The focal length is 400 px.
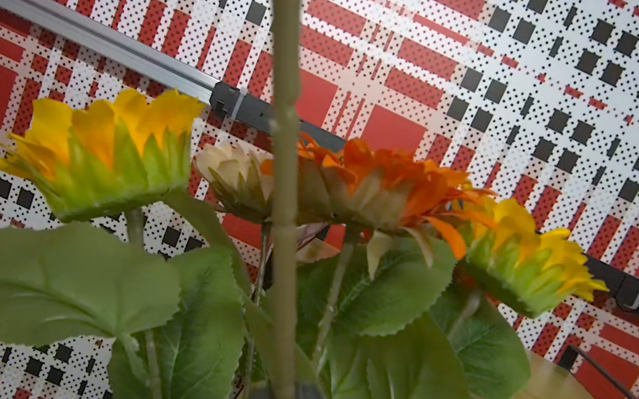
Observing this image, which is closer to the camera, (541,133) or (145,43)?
(145,43)

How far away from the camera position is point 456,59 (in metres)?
0.475

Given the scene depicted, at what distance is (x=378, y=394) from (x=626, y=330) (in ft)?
1.533

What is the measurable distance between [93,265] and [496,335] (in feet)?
0.772

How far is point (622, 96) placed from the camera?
49.3cm

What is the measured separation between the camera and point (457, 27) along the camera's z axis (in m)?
0.469

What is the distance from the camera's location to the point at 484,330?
0.870 feet

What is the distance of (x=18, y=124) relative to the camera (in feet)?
1.516

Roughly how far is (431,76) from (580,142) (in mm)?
189

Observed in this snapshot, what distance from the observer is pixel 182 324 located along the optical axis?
0.611 feet

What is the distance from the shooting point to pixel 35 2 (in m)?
0.407

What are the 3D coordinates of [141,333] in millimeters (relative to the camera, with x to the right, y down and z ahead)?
(-79, 55, 173)

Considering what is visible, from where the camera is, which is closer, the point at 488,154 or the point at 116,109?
the point at 116,109

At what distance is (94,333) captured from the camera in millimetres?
152

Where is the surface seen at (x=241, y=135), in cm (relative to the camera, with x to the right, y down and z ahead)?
(-9.6, -7.4, 47.7)

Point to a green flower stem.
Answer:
[285, 77]

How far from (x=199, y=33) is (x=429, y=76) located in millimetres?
273

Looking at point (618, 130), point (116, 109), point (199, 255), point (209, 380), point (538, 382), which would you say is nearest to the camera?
point (116, 109)
